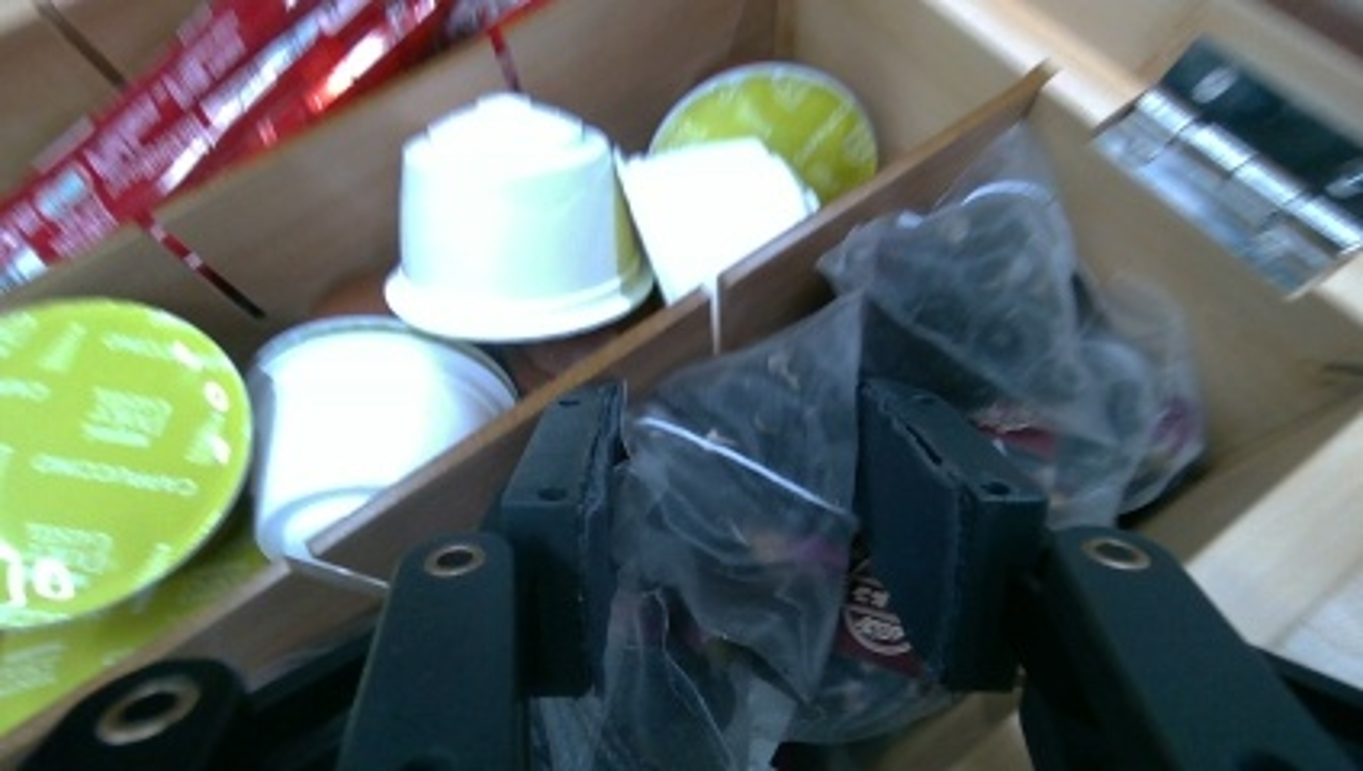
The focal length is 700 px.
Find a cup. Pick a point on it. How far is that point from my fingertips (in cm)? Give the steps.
Where the fingertips would meet: pixel (735, 426), depth ≈ 11.2 cm
Cup: pixel (522, 268), depth ≈ 12.0 cm
Ahead = object depth − fingertip depth = 12.0 − 11.2 = 0.8 cm
Right of the fingertips ≈ -3.6 cm
Down from the fingertips ≈ -2.7 cm
Straight-line distance = √(ahead² + right² + down²) = √(0.8² + (-3.6)² + (-2.7)²) = 4.6 cm
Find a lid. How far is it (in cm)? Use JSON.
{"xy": [126, 409], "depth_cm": 11.1}
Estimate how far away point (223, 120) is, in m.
0.14
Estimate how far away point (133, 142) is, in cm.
14.8
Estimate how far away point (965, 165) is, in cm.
11.6
